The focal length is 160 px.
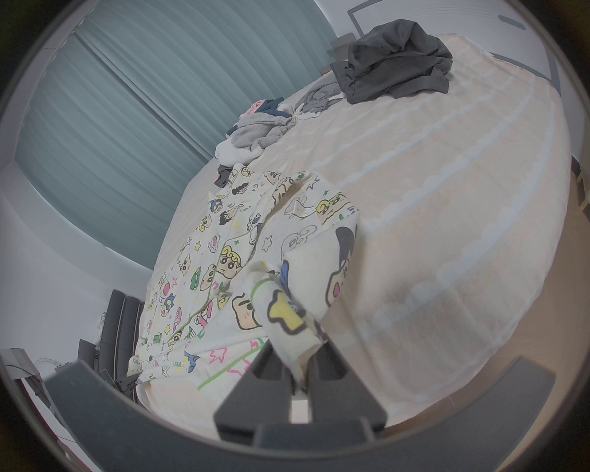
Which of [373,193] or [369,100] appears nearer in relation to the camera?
[373,193]

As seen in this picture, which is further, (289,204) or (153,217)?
(153,217)

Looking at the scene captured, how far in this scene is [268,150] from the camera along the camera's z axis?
423 millimetres

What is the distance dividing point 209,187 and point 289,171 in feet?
1.562

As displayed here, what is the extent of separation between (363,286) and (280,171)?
0.269 m

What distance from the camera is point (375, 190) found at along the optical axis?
16.5cm

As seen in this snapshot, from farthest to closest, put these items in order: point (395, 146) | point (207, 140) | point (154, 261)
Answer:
point (154, 261), point (207, 140), point (395, 146)

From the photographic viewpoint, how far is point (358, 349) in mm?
102

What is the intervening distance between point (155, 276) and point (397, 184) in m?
0.808

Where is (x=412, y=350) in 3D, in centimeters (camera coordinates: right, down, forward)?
(8.5, 8.2, 8.3)

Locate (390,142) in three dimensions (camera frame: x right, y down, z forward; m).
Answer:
(0.139, -0.136, 0.190)

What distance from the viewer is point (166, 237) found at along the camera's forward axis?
2.252 feet

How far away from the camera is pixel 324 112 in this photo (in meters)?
0.382

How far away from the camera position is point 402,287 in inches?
4.22

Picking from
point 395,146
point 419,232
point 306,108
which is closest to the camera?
point 419,232

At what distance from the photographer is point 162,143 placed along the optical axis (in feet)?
3.289

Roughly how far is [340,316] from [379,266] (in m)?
0.054

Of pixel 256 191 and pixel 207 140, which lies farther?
pixel 207 140

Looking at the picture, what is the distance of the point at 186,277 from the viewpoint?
0.302 m

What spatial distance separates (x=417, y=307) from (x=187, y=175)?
174.0cm

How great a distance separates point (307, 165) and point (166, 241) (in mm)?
746

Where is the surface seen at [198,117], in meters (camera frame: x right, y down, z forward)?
(-0.803, -0.984, 1.007)

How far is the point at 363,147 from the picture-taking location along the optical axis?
21.6cm
